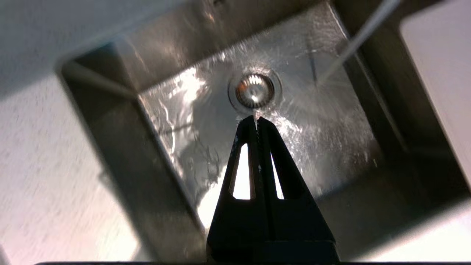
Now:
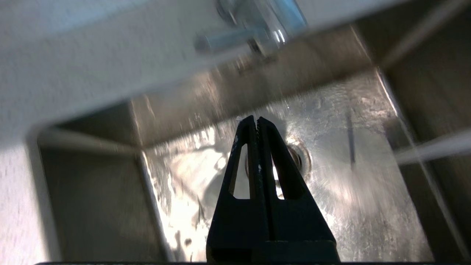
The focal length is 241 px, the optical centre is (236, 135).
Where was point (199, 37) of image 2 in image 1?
out of view
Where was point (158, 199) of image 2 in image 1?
[159, 133]
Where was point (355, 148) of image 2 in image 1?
[316, 69]
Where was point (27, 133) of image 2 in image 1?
[55, 65]
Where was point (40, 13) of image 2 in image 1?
out of view
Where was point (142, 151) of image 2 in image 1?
[139, 95]
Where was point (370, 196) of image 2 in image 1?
[330, 105]
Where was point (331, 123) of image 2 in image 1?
[294, 50]
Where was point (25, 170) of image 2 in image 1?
[60, 95]
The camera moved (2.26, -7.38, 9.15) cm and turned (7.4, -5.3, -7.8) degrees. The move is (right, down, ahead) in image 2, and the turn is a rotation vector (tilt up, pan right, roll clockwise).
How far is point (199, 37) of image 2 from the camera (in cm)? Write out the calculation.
In image 1: out of view, so can't triangulate
Estimated depth ≈ 25.1 cm
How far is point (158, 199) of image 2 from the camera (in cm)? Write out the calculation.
In image 1: (159, 133)
Lens distortion: small
Corrected for the turn = (159, 133) rotated by (-7.4, 5.3, 7.8) degrees = (181, 155)
Disparity in y = 155 - 199 = -44 px
Pixels from centre = 155 - 135 = 20 px
Depth = (focal length × move down - pixels from centre × move ahead) / disparity = (241 × (-7.38) - 20 × 9.15) / (-44) = (-1778.58 - 183) / (-44) = -1961.58 / (-44) = 44.6 cm
